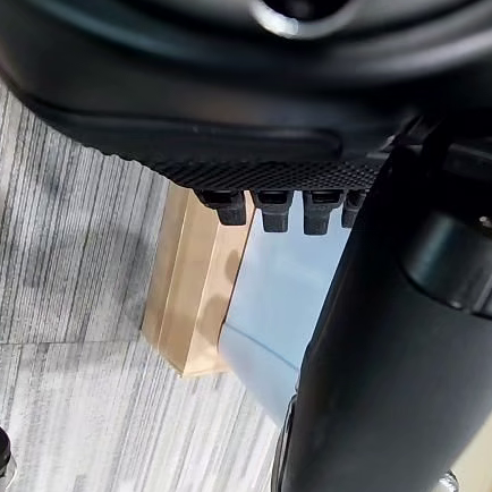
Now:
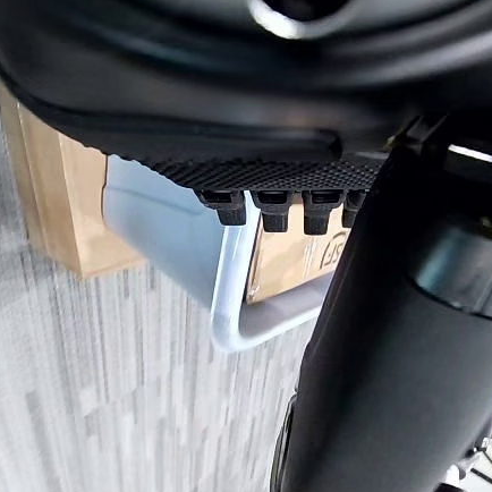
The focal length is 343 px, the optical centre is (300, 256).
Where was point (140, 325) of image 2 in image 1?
[193, 424]
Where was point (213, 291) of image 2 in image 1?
hidden
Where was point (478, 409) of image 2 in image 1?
on the gripper
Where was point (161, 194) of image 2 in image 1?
[284, 327]
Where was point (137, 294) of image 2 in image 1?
[202, 391]
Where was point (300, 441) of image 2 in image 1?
on the gripper
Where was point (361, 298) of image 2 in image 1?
on the gripper
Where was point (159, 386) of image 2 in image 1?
out of view
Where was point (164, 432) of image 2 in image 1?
out of view
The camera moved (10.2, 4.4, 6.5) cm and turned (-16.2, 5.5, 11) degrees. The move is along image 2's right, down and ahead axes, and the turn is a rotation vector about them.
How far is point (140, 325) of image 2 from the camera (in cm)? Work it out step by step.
Match in image 1: (193, 424)
Lens distortion: small
Corrected for the turn = (193, 424) rotated by (16.2, -5.5, -11) degrees = (191, 338)
Disparity in x = 191 - 140 = 51 px
Pixels from centre = 191 - 300 = -109 px
Depth = (focal length · move right - pixels from centre · move ahead) / disparity = (343 · 10.2 - (-109) · 6.5) / 51 = (3498.6 - (-708.5)) / 51 = 4207.1 / 51 = 82.5 cm
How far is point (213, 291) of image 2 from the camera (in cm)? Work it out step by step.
Match in image 1: hidden, so can't triangulate
Depth by eye ≈ 35.5 cm
